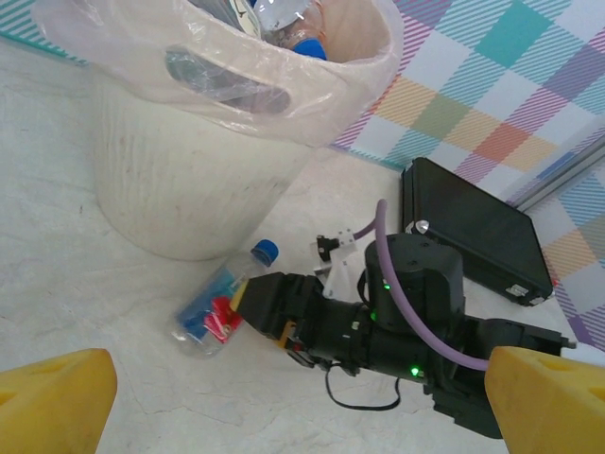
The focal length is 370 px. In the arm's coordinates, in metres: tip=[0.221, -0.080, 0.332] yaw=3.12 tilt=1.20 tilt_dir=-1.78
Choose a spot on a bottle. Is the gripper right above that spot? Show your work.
Bottle: at (213, 306)
Going straight down, the gripper lands: below the image
Gap right in the image ~ 0.033 m
Gap up in the image ~ 0.157 m
Image right, in the arm's axes = (cos(yaw), sin(yaw)) = (cos(3.12), sin(3.12)) = (-1.000, 0.022)
Image up, in the arm's axes = (-sin(yaw), cos(yaw)) = (-0.022, -1.000)
Move = gap right * image right + gap up * image up = 0.033 * (-1.000, 0.022) + 0.157 * (-0.022, -1.000) = (-0.036, -0.156) m
Target = tip + move = (0.221, -0.080) + (-0.036, -0.156) = (0.185, -0.236) m
Distance to move = sqrt((-0.036)**2 + (-0.156)**2) = 0.160 m
Lined up (within 0.02 m)? 0.160 >= 0.02, so no
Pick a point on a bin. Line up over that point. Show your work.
Bin: at (171, 189)
Going straight down, the gripper lands: below the image
Gap right in the image ~ -0.042 m
Gap up in the image ~ 0.212 m
Image right, in the arm's axes = (cos(yaw), sin(yaw)) = (cos(3.12), sin(3.12)) = (-1.000, 0.022)
Image up, in the arm's axes = (-sin(yaw), cos(yaw)) = (-0.022, -1.000)
Move = gap right * image right + gap up * image up = -0.042 * (-1.000, 0.022) + 0.212 * (-0.022, -1.000) = (0.037, -0.213) m
Target = tip + move = (0.221, -0.080) + (0.037, -0.213) = (0.258, -0.293) m
Distance to move = sqrt(0.037**2 + (-0.213)**2) = 0.216 m
Lined up to begin with (within 0.02 m)? 0.216 >= 0.02, so no
